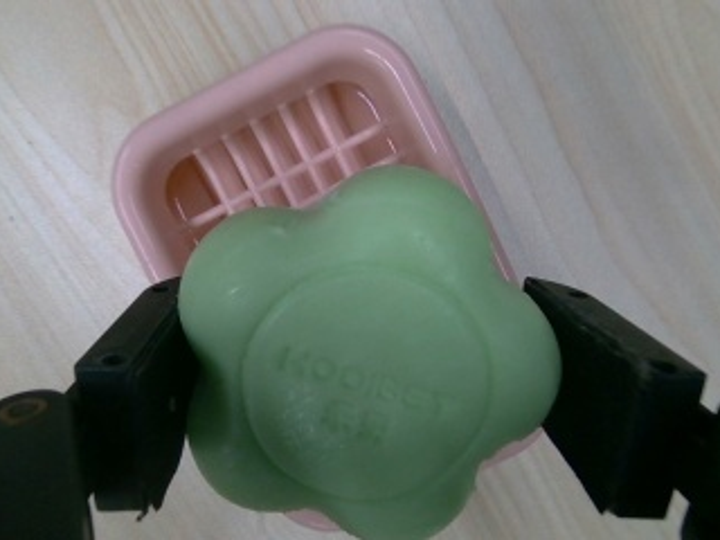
Depth check: which is nearer the camera, the green flower-shaped soap at pixel column 365, row 363 or the surface at column 201, row 142?

The green flower-shaped soap at pixel column 365, row 363.

Is the surface at column 329, row 39 nearer to the camera than the surface at column 694, row 151, or the other way round?

The surface at column 329, row 39.

Is the pink soap dish at pixel column 286, row 147 nearer to the point the photo was taken from than the surface at column 367, row 217? Write 1 for yes and 0 for no.

0

